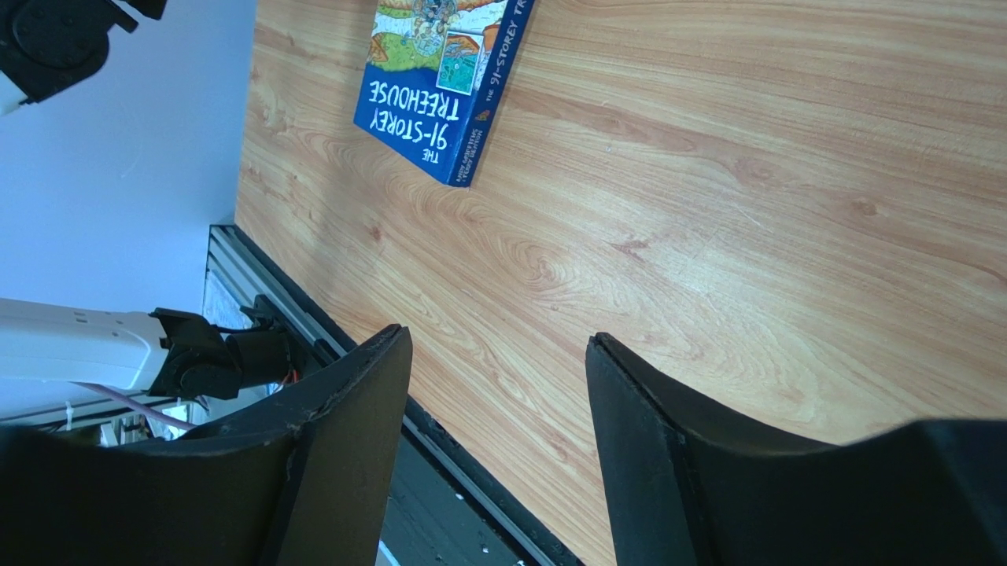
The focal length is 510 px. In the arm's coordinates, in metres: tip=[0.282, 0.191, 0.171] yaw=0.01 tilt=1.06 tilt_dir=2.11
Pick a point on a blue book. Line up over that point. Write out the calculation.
Blue book: pixel (445, 42)
Going straight down, the gripper lands at: (702, 306)
Offset right in the picture ≈ -0.166 m
Offset up in the picture ≈ 0.180 m
Picture right, in the arm's axes = (cos(yaw), sin(yaw)) = (cos(0.01), sin(0.01)) = (1.000, 0.010)
Picture up, in the arm's axes = (-sin(yaw), cos(yaw)) = (-0.010, 1.000)
Move = offset right × picture right + offset up × picture up = -0.166 × (1.000, 0.010) + 0.180 × (-0.010, 1.000) = (-0.168, 0.178) m
Target = tip + move = (0.282, 0.191) + (-0.168, 0.178) = (0.114, 0.369) m
Length of the move = √((-0.168)² + 0.178²) = 0.245 m
Already lined up (within 0.02 m)? 0.245 ≥ 0.02, so no
